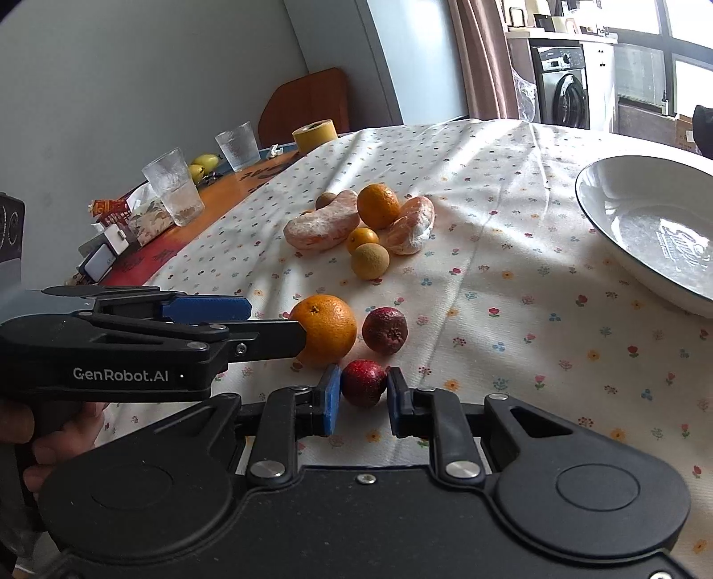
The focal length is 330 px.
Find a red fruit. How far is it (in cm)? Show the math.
Position in the image: (362, 377)
Edges: (363, 359), (363, 407)
Apparent size = 407 - 359 = 48 px
Actual size ~ 2.0 cm
Depth = focal length * actual size / apparent size = 330 * 2.0 / 48 = 13.8 cm
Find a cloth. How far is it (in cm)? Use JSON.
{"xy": [516, 300], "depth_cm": 18.9}
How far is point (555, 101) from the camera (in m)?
1.277
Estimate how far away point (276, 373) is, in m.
0.194
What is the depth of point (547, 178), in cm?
29.0
